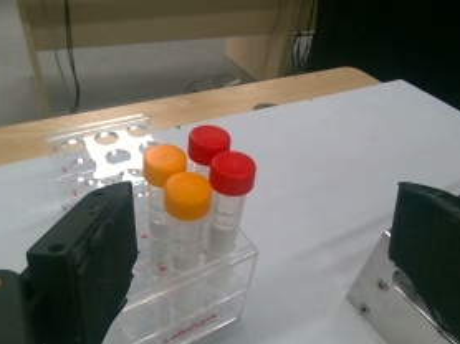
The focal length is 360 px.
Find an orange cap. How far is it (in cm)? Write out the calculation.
Location: (189, 189)
Endpoints: (187, 172), (187, 219)
Span in the image = 219 - 172 = 47 px
True span ≈ 2.1 cm
Distance = focal length · true span / span in the image = 360 · 2.1 / 47 = 16.1 cm
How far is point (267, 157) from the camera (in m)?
0.38
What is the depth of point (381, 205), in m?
0.35
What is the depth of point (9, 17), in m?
2.50
